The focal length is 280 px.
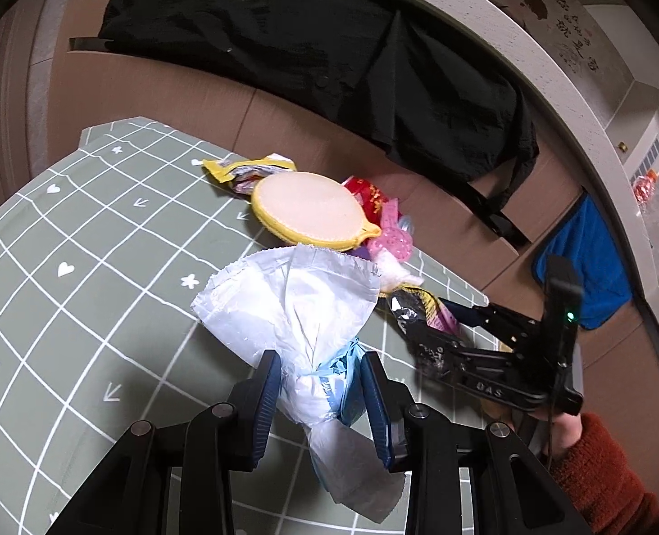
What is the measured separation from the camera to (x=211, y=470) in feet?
0.158

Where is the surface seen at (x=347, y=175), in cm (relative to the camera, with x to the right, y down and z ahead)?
(2.4, -11.9, 34.3)

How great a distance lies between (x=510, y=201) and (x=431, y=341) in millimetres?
245

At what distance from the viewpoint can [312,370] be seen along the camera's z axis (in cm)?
11.5

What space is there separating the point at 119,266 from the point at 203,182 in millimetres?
138

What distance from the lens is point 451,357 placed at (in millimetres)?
198

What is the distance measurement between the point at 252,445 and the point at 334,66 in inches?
12.61

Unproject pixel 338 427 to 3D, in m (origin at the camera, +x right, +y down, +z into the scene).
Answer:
(0.004, 0.066, 0.102)

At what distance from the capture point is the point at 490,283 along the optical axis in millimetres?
405

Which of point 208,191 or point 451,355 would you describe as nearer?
point 451,355

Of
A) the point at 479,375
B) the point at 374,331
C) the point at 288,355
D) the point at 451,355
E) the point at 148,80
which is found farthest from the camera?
the point at 148,80

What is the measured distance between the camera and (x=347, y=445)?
0.317 ft

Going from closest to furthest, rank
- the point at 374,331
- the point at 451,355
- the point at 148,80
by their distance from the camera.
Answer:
the point at 451,355 → the point at 374,331 → the point at 148,80

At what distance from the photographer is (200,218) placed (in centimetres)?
23.3

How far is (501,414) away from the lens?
0.214 metres

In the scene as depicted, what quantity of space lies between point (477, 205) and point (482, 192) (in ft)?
0.072

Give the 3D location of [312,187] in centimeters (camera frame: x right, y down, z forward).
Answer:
(-1.6, -7.7, 25.9)

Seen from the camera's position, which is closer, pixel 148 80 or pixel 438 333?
pixel 438 333

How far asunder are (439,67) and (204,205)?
0.289m

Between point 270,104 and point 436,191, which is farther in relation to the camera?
point 436,191

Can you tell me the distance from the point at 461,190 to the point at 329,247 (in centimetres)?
22.0

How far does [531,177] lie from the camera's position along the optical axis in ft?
0.938

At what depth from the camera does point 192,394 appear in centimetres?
13.8
